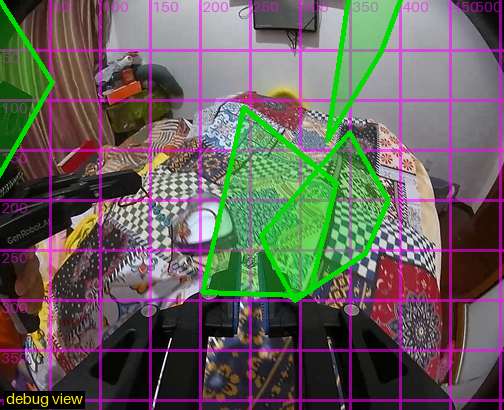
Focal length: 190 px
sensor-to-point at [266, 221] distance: 29.8 centimetres
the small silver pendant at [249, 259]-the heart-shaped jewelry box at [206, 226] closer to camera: the small silver pendant
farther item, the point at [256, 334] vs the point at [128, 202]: the point at [128, 202]
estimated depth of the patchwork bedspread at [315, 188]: 32.7 centimetres
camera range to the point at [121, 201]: 36.6 centimetres
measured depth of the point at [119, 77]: 100.4 centimetres
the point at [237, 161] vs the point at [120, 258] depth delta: 22.7 centimetres
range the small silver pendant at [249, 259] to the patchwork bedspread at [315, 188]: 17.7 centimetres
